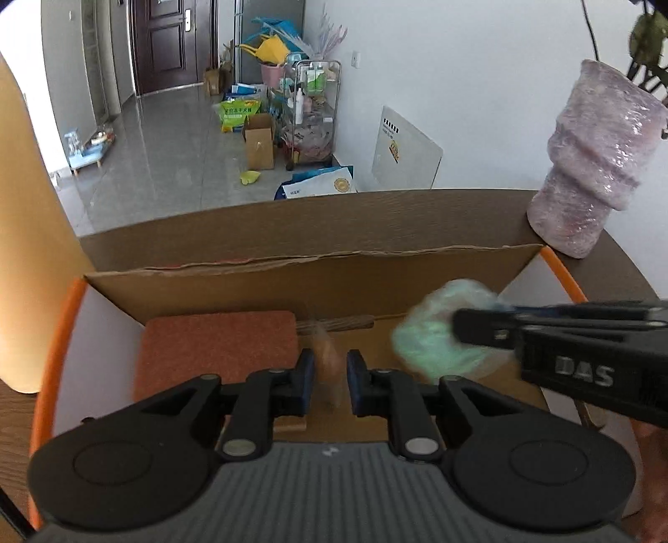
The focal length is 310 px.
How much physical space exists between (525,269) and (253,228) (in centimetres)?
24.7

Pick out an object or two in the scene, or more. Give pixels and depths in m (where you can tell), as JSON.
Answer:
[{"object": "pink ribbed vase", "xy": [593, 167]}, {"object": "red-brown cushion", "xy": [217, 347], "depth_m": 0.166}, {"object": "open cardboard box", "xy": [317, 276], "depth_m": 0.181}]

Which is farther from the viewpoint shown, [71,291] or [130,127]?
[130,127]

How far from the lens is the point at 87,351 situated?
13.3cm

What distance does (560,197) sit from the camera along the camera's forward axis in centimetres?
29.3

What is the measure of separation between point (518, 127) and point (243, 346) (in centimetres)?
74.1

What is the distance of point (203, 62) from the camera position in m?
3.097

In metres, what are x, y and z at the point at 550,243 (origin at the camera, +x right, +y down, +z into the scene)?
(0.276, -0.044, 0.324)

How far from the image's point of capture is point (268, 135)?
1641mm

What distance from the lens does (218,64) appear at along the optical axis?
3142 mm

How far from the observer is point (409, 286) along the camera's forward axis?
206mm

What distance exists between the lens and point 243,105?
6.667 feet

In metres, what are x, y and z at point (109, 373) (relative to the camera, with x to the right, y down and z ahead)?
(-0.133, 0.056, 0.145)

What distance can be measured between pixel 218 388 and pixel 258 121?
1.991 m

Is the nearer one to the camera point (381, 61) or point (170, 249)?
point (170, 249)

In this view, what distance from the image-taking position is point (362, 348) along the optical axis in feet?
0.694

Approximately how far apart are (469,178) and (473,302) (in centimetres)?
75.3

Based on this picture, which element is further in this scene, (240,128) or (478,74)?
(240,128)
